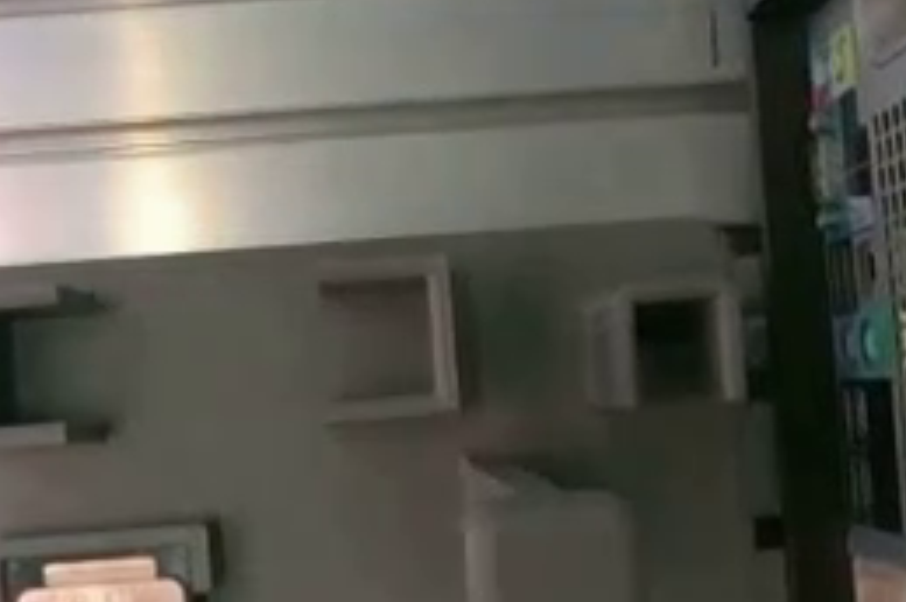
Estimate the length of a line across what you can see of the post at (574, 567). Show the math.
True size ≈ 2.8 cm
Opposite edges: (466, 567), (634, 567)
Size in the image = 634 - 466 = 168 px
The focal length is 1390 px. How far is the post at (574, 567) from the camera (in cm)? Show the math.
Distance from the camera = focal length * true size / size in the image = 1390 * 2.8 / 168 = 23.2 cm
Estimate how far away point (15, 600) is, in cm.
35.0
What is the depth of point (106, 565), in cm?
34.9
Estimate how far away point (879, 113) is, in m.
0.315
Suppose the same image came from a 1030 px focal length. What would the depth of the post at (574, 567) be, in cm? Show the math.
Distance from the camera = focal length * true size / size in the image = 1030 * 2.8 / 168 = 17.2 cm
